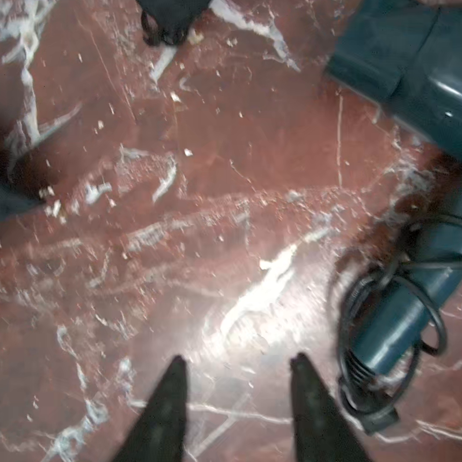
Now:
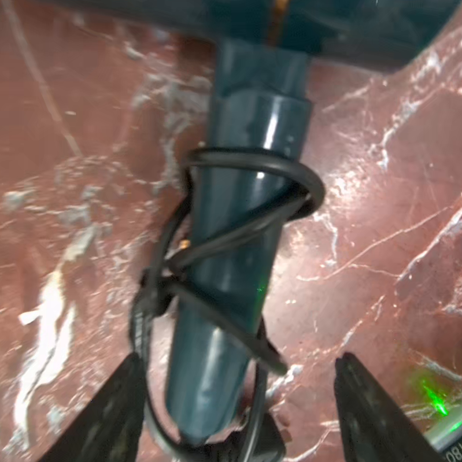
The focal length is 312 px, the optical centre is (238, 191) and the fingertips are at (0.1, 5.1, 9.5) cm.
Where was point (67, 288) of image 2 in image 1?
[295, 258]
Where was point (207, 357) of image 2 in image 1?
[403, 323]
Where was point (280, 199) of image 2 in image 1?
out of view
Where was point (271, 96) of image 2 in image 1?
out of view
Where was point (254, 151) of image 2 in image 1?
out of view
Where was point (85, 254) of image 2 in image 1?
[316, 242]
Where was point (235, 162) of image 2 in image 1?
out of view
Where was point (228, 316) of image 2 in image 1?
[429, 305]
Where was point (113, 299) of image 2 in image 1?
[320, 275]
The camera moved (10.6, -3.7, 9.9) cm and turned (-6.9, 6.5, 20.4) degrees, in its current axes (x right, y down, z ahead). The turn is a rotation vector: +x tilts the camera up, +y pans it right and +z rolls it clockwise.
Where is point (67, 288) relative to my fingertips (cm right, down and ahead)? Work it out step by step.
In image 1: (295, 258)
Lens distortion: small
Corrected for the turn = (295, 258) rotated by (6.9, -6.5, -20.4) degrees = (272, 202)
Shift in x = 272 - 67 = 205 px
Pixels from centre = 272 - 238 = 34 px
Depth = (focal length * move right - pixels from centre * move ahead) / shift = (312 * 10.6 - 34 * 9.9) / 205 = (3307.2 - 336.6) / 205 = 2970.6 / 205 = 14.5 cm
Right of the camera ~ -8.0 cm
Down from the camera ~ 4.2 cm
Offset = (right, down, depth) - fingertips = (-8.0, 4.2, 14.5) - (0.1, 5.1, 9.5) = (-8.1, -0.9, 5.0) cm
Would closing now pinch that exact spot? no
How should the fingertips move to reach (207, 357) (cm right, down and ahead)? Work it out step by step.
In image 1: (403, 323)
Lens distortion: small
Corrected for the turn = (403, 323) rotated by (6.9, -6.5, -20.4) degrees = (382, 222)
Shift in x = 382 - 207 = 175 px
Pixels from centre = 382 - 238 = 144 px
Depth = (focal length * move right - pixels from centre * move ahead) / shift = (312 * 10.6 - 144 * 9.9) / 175 = (3307.2 - 1425.6) / 175 = 1881.6 / 175 = 10.8 cm
Right of the camera ~ -1.0 cm
Down from the camera ~ 5.3 cm
Offset = (right, down, depth) - fingertips = (-1.0, 5.3, 10.8) - (0.1, 5.1, 9.5) = (-1.1, 0.2, 1.3) cm
Would closing now pinch that exact spot? maybe
